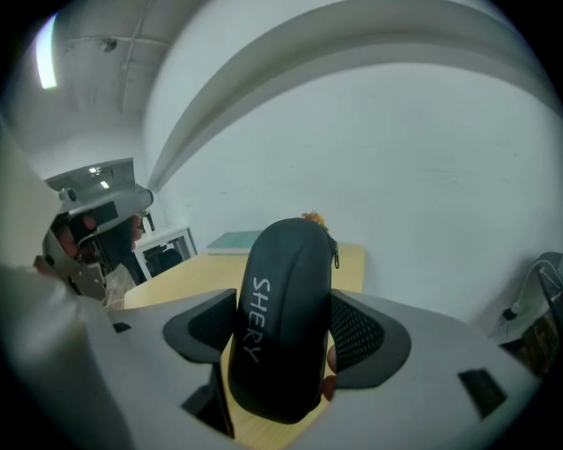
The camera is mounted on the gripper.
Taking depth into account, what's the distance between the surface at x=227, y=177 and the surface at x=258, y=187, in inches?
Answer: approx. 9.2 inches
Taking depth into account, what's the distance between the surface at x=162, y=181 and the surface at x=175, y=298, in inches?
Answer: approx. 80.4 inches
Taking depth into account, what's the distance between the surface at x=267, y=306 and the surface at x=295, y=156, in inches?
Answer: approx. 18.7 inches
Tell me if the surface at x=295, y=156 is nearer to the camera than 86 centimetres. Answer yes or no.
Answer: yes
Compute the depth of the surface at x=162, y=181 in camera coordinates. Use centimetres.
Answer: approx. 150.5 centimetres
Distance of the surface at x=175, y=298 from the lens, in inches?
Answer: approx. 11.0 inches
